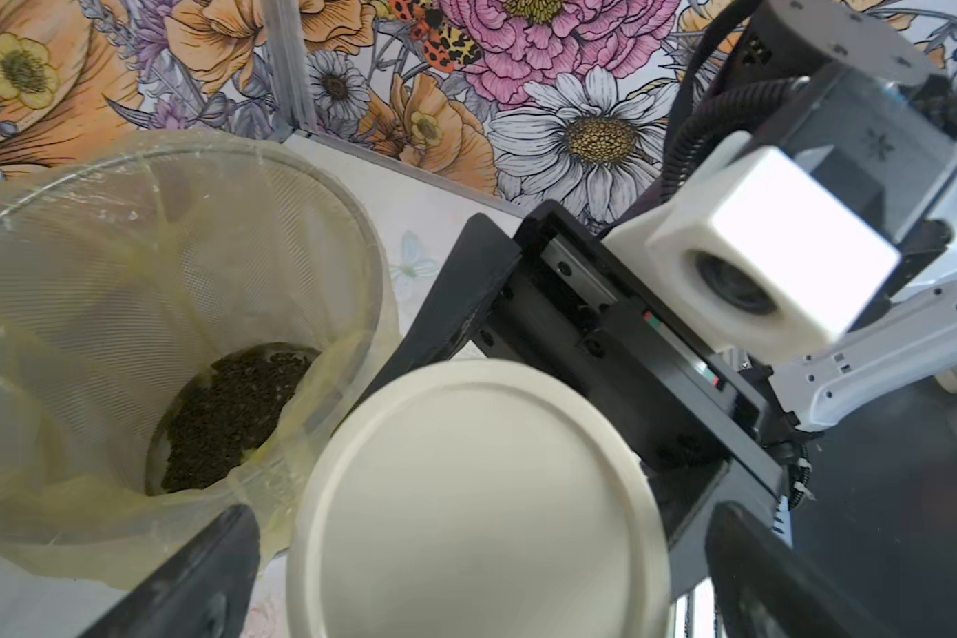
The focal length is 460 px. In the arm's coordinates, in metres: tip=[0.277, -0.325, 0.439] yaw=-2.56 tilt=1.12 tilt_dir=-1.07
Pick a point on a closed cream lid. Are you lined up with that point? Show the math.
Closed cream lid: pixel (478, 529)
Spot straight below the gripper: (489, 533)
Error right in the image ≈ -0.003 m
Error up in the image ≈ -0.001 m
Image right, in the arm's axes = (cos(yaw), sin(yaw)) = (cos(-2.56), sin(-2.56)) = (-0.836, -0.549)
Image up, in the arm's axes = (-sin(yaw), cos(yaw)) = (0.549, -0.836)
Move = error right · image right + error up · image up = -0.003 · (-0.836, -0.549) + (-0.001) · (0.549, -0.836) = (0.002, 0.002) m
Target = tip + move = (0.277, -0.325) + (0.002, 0.002) = (0.279, -0.323) m
Length of the move = √(0.002² + 0.002²) = 0.003 m
Lined up (within 0.02 m)? 0.003 < 0.02, so yes
